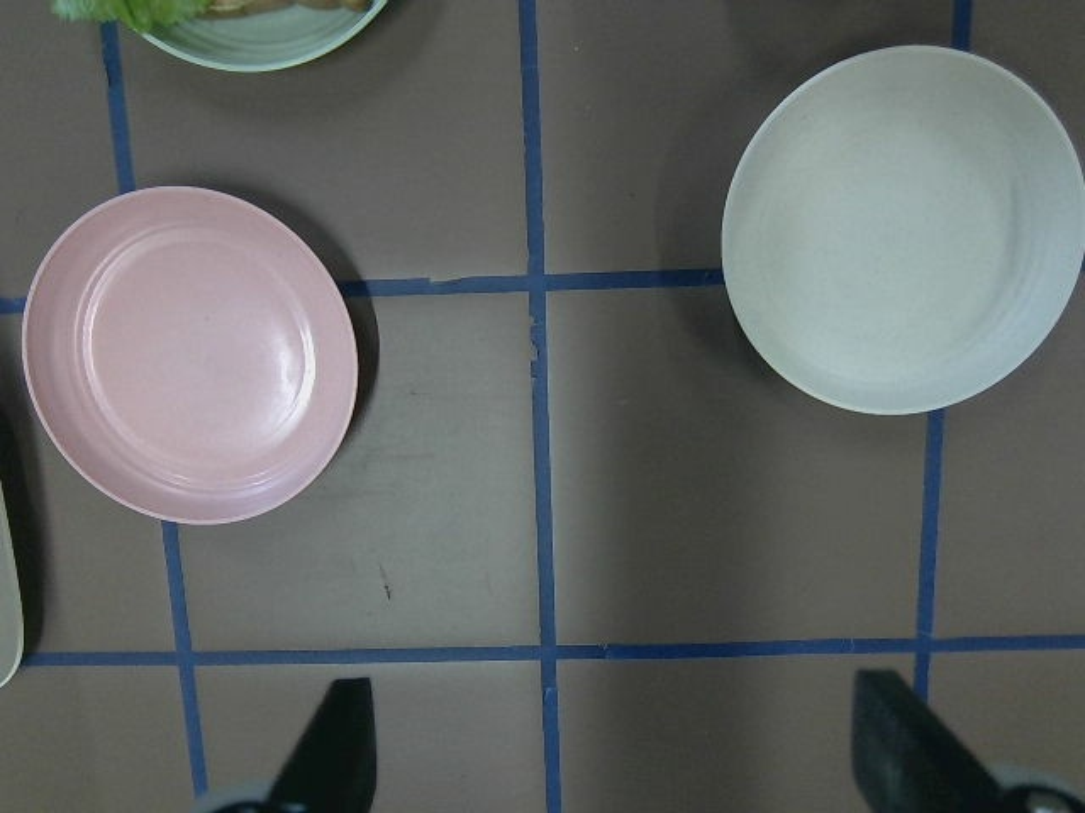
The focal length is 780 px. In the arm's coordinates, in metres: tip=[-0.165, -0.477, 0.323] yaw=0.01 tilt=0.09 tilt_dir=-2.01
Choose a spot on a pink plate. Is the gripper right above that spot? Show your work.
Pink plate: at (190, 356)
Where the gripper would land: (586, 403)
Offset right in the picture ≈ -0.248 m
Offset up in the picture ≈ 0.032 m
Picture right, in the arm's axes = (cos(yaw), sin(yaw)) = (cos(0.01), sin(0.01)) = (1.000, 0.010)
Picture up, in the arm's axes = (-sin(yaw), cos(yaw)) = (-0.010, 1.000)
Move = offset right × picture right + offset up × picture up = -0.248 × (1.000, 0.010) + 0.032 × (-0.010, 1.000) = (-0.248, 0.030) m
Goal = tip + move = (-0.165, -0.477) + (-0.248, 0.030) = (-0.413, -0.447) m
Distance to move = √((-0.248)² + 0.030²) = 0.250 m
Lined up (within 0.02 m)? 0.250 ≥ 0.02, so no
